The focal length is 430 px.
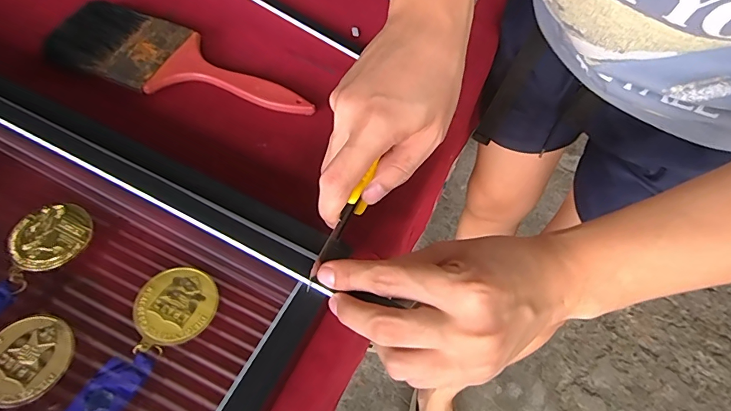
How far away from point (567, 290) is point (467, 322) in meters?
0.078

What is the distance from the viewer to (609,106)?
42.4 centimetres

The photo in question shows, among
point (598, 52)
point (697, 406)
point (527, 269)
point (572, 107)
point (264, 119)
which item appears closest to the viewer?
point (527, 269)

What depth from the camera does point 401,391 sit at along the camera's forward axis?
964 millimetres

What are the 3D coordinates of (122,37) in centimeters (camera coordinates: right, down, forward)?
(-23.0, -15.8, 40.6)

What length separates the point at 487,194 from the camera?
648mm

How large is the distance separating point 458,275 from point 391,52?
14.0cm

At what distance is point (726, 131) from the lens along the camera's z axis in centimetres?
35.1

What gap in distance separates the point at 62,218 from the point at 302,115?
0.659ft

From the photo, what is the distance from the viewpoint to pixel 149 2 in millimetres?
469

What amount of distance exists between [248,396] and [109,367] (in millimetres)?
85

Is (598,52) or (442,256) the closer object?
(442,256)

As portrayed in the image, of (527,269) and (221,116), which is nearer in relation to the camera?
(527,269)

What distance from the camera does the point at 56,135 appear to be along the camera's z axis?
36.3cm

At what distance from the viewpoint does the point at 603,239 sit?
0.819ft

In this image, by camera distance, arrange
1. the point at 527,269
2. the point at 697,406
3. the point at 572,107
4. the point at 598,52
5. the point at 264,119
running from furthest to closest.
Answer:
the point at 697,406
the point at 572,107
the point at 264,119
the point at 598,52
the point at 527,269

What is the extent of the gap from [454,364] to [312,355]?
0.099 m

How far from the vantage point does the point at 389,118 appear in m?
0.248

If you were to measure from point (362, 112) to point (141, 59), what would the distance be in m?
0.264

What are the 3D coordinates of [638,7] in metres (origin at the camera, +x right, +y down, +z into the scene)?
(0.161, -0.117, 0.254)

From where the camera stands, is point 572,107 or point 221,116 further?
point 572,107

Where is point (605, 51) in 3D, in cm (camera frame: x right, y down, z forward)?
(17.9, -11.5, 32.1)

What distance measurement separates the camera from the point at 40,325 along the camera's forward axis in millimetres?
252
